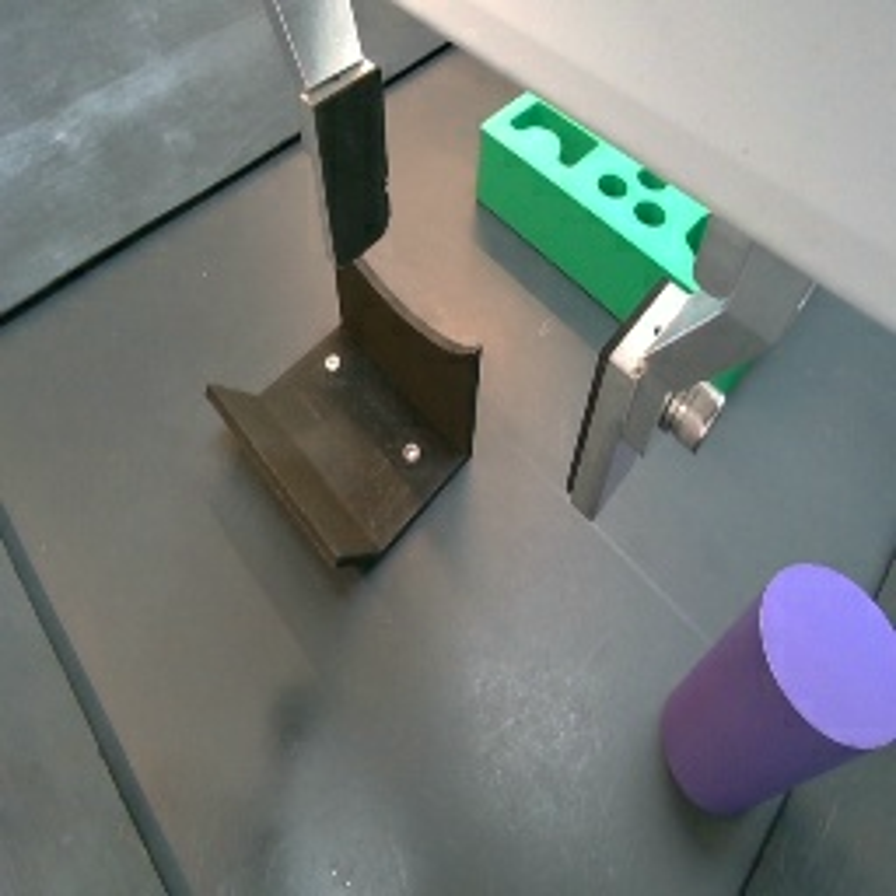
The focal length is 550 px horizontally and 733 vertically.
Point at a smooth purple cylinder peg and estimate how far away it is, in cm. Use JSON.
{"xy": [799, 687], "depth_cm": 18.3}
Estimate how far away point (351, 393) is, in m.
0.355
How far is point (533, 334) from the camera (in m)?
0.390
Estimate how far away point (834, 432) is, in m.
0.356
